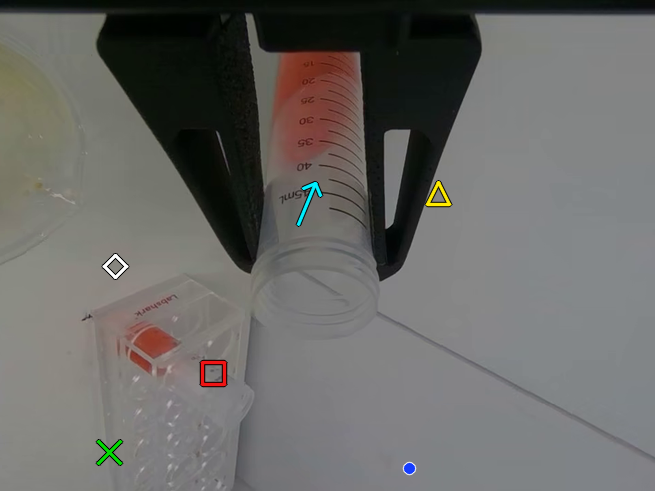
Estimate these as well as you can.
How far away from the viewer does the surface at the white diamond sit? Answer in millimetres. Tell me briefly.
Looks like 329 mm.
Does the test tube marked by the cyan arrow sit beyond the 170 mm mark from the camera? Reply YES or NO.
NO
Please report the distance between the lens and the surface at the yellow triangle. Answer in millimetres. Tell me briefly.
333 mm from the camera.
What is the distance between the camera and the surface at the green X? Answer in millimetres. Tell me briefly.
Close to 386 mm.
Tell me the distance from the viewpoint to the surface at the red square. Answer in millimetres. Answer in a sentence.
It's roughly 304 mm from the lens.
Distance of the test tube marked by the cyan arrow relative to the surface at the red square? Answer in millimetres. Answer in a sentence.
That's roughly 224 mm.
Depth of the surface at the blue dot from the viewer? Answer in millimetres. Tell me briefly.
422 mm, roughly.
